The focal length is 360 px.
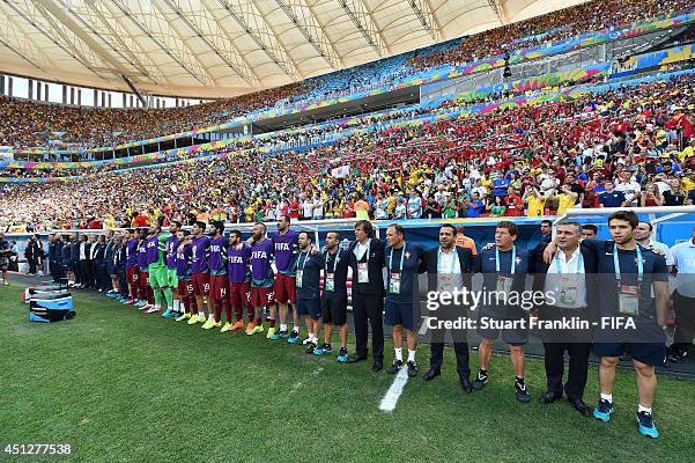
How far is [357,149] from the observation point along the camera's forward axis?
21.7 metres

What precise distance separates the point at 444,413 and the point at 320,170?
708 inches

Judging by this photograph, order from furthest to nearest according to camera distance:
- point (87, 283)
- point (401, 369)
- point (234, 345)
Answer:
point (87, 283), point (234, 345), point (401, 369)

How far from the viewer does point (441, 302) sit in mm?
4089

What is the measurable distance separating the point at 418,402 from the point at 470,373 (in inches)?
30.7

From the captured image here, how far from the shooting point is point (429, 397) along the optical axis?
3.66 metres

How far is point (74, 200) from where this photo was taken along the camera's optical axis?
31403 millimetres

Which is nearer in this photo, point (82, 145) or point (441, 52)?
point (441, 52)

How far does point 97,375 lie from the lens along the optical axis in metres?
4.36

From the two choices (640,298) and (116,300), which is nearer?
(640,298)

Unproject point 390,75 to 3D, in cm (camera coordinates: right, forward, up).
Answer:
(388, 3254, 1410)

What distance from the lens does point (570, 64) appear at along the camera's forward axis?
21.0 metres

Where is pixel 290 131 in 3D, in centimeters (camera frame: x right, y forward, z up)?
(-510, 3242, 902)

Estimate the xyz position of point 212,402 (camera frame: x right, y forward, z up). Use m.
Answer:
(-1.35, 3.61, -1.70)

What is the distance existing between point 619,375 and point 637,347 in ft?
4.79

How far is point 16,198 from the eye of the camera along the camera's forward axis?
36653 mm

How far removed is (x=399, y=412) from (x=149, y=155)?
4684 centimetres

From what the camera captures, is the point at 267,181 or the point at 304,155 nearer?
the point at 267,181

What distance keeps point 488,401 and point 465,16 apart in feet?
114

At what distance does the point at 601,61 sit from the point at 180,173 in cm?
3123

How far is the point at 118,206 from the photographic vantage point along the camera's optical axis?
2571cm

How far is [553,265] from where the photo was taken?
347 centimetres

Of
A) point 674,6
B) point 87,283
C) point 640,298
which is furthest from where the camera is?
point 674,6
